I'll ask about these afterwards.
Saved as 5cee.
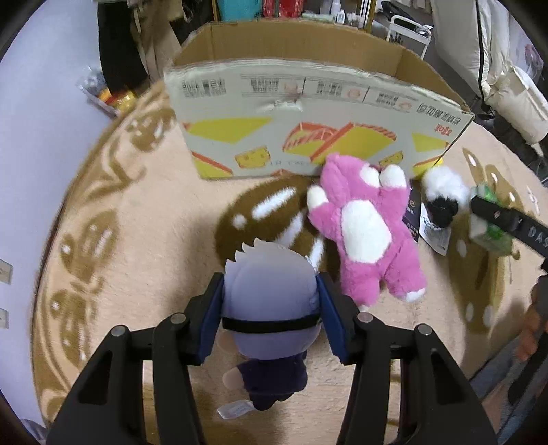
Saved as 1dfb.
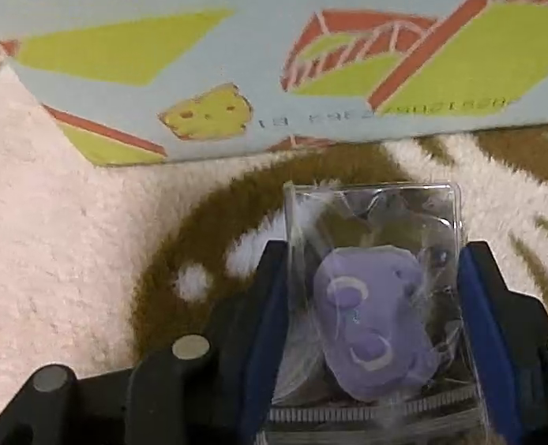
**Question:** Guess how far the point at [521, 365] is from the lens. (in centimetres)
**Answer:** 7.1 cm

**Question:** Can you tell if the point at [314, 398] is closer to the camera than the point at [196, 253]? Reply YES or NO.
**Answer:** YES

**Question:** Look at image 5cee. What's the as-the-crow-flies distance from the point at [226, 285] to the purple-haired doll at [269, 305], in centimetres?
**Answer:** 2.5 cm

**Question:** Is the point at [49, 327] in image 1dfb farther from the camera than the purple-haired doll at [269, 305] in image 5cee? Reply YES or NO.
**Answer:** YES

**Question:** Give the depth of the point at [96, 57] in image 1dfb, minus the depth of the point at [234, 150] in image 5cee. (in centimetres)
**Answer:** -5.1 cm

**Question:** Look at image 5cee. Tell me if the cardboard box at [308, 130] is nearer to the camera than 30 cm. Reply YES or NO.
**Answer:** YES

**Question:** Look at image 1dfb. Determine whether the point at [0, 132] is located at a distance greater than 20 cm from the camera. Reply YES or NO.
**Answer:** NO

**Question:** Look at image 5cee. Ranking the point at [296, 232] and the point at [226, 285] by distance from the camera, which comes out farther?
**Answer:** the point at [296, 232]

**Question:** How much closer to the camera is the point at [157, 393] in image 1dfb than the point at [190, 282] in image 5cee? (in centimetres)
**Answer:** 8.3 cm

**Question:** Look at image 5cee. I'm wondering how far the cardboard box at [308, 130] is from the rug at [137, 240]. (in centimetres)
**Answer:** 17.6 cm

